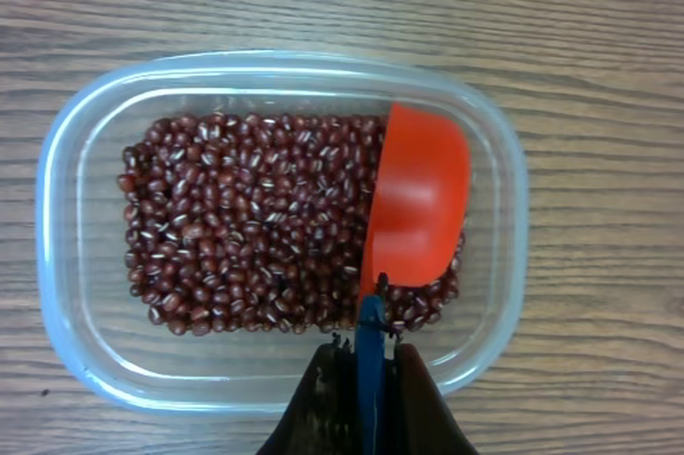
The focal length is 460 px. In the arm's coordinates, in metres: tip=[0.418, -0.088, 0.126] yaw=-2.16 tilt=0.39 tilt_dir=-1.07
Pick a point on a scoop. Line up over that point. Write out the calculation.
Scoop: pixel (420, 196)
Going straight down, the gripper lands at: (380, 368)
Offset right in the picture: about 0.022 m
Offset up in the picture: about 0.032 m
Picture right, in the arm's axes = (cos(yaw), sin(yaw)) = (cos(-2.16), sin(-2.16)) = (-0.556, -0.831)
Picture up, in the arm's axes = (-sin(yaw), cos(yaw)) = (0.831, -0.556)
Move = offset right * picture right + offset up * picture up = 0.022 * (-0.556, -0.831) + 0.032 * (0.831, -0.556) = (0.014, -0.036) m
Goal = tip + move = (0.418, -0.088) + (0.014, -0.036) = (0.432, -0.124) m
Length of the move = sqrt(0.014^2 + (-0.036)^2) = 0.039 m
Lined up to begin with (within 0.02 m)? 0.039 >= 0.02, so no
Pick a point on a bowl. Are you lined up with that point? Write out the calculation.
Bowl: pixel (222, 371)
Going straight down, the gripper lands at: (380, 368)
Offset right in the picture: about -0.055 m
Offset up in the picture: about -0.058 m
Picture right, in the arm's axes = (cos(yaw), sin(yaw)) = (cos(-2.16), sin(-2.16)) = (-0.556, -0.831)
Picture up, in the arm's axes = (-sin(yaw), cos(yaw)) = (0.831, -0.556)
Move = offset right * picture right + offset up * picture up = -0.055 * (-0.556, -0.831) + (-0.058) * (0.831, -0.556) = (-0.018, 0.078) m
Goal = tip + move = (0.418, -0.088) + (-0.018, 0.078) = (0.400, -0.010) m
Length of the move = sqrt((-0.018)^2 + 0.078^2) = 0.080 m
Lined up (within 0.02 m)? 0.080 >= 0.02, so no
